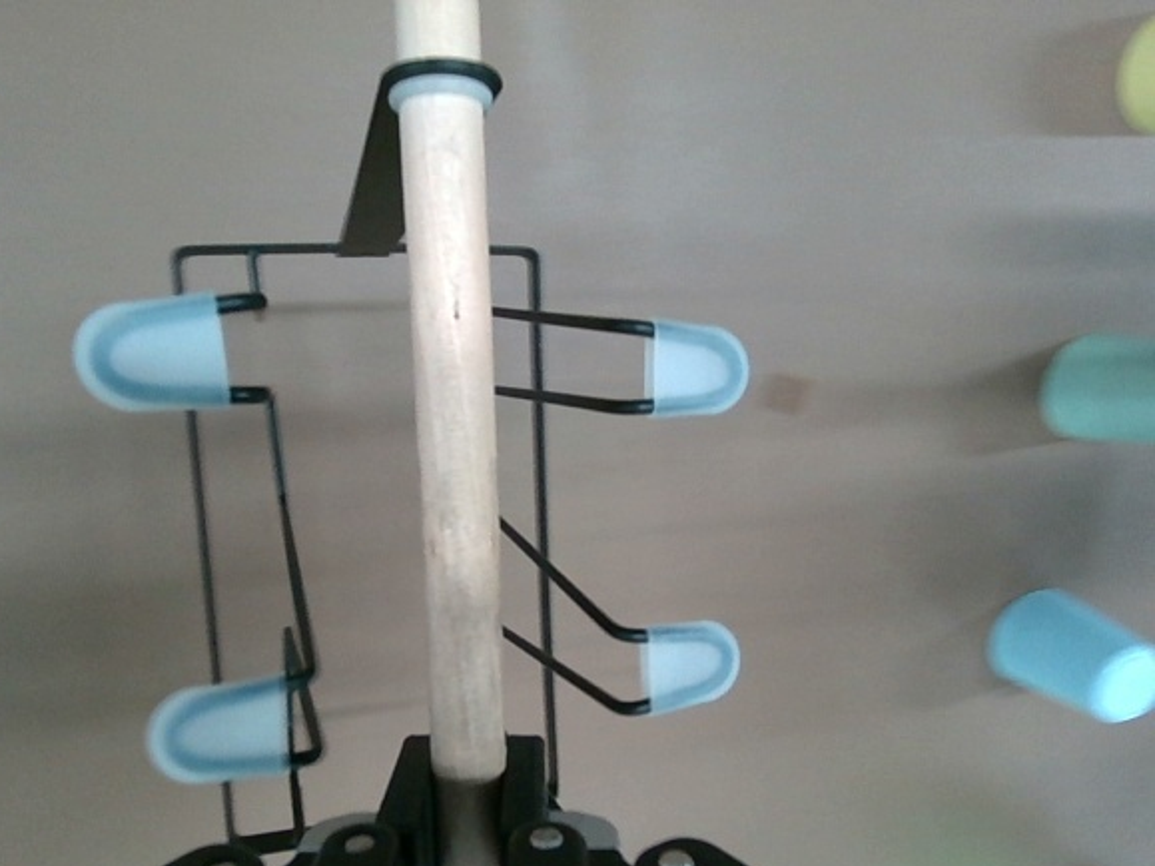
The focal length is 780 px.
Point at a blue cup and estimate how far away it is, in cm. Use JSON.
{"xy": [1056, 647], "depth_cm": 53.6}
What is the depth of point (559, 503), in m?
0.483
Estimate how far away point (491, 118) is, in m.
0.421
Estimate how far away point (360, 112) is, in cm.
40.8
